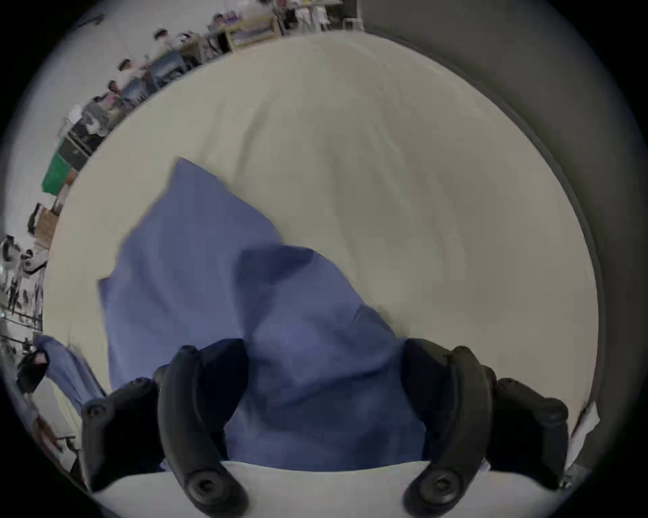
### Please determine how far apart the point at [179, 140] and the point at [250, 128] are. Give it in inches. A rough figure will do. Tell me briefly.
Estimated: 4 inches.

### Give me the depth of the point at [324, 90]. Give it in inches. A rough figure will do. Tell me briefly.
Roughly 5 inches.

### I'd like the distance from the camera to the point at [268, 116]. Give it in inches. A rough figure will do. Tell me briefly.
Close to 5 inches.

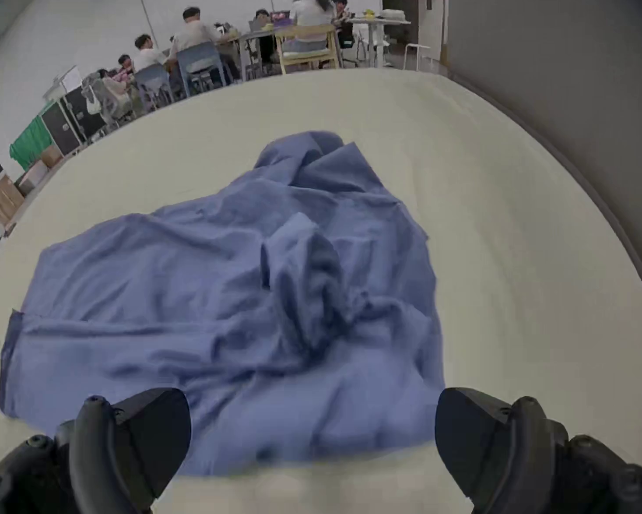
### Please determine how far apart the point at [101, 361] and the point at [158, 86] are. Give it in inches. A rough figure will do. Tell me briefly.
Estimated: 137 inches.

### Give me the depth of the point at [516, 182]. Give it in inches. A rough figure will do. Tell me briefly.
Roughly 12 inches.

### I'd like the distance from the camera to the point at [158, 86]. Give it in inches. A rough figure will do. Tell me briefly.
Close to 86 inches.

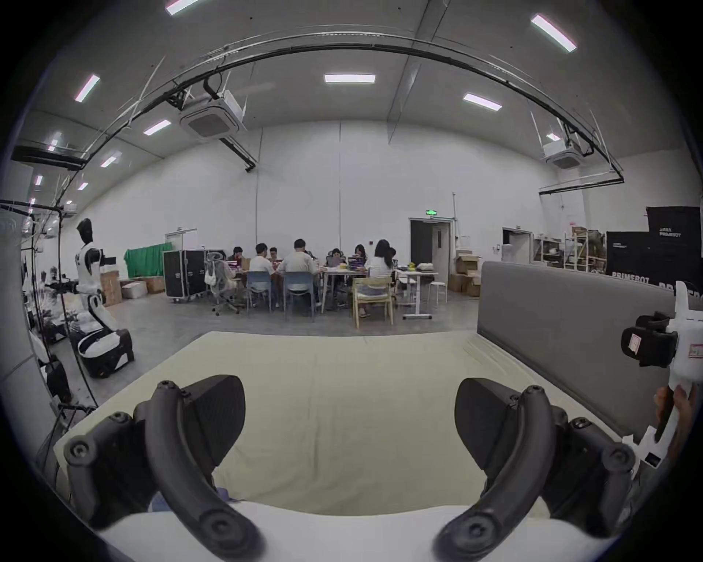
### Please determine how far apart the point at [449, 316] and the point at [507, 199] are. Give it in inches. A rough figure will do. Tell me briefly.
Estimated: 233 inches.

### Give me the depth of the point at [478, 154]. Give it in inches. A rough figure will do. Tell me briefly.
Roughly 217 inches.

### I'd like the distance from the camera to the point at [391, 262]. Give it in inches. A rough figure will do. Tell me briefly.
Close to 113 inches.

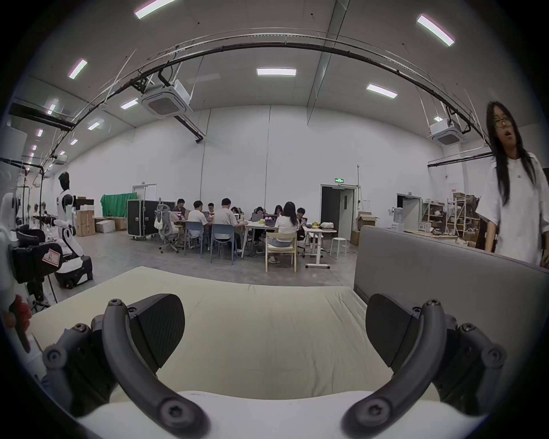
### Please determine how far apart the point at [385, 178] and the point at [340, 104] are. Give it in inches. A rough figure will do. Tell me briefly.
Estimated: 140 inches.

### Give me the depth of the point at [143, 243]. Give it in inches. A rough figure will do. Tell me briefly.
Roughly 149 inches.

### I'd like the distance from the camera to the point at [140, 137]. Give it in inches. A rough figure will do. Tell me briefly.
Close to 218 inches.

